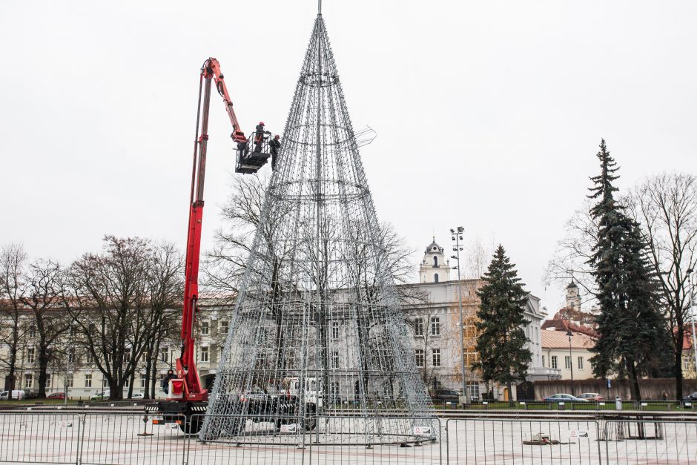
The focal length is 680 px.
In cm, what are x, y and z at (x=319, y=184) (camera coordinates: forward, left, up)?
(1462, 63, 103)

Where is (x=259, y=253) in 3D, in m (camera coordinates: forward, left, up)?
(14.83, 1.93, -0.45)

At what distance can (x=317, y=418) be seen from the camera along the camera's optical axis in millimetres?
13539

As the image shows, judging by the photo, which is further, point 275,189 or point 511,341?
point 511,341

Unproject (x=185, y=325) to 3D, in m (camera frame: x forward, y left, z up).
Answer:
(19.11, 4.56, -2.60)

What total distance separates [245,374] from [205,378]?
53521 millimetres

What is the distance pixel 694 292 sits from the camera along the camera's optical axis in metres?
33.8

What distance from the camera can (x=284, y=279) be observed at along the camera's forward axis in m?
14.6

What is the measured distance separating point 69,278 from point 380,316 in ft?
110

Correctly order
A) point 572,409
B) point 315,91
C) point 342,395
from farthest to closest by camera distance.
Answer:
1. point 572,409
2. point 315,91
3. point 342,395

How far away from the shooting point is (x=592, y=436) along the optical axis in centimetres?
1805

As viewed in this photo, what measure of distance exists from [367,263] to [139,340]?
3137 centimetres

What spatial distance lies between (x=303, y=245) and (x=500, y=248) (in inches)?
1224

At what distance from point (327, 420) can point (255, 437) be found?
1568 millimetres

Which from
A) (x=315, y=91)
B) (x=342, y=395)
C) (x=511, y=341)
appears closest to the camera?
(x=342, y=395)

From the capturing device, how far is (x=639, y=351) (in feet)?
113

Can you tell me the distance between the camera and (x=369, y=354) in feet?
45.1

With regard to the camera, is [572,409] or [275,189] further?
[572,409]

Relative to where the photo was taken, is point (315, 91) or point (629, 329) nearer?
point (315, 91)

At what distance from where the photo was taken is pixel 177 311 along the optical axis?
42.4 meters

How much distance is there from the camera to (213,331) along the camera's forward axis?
39531 millimetres

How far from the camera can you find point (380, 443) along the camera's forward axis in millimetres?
13336

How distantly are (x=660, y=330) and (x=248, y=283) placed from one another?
27229mm
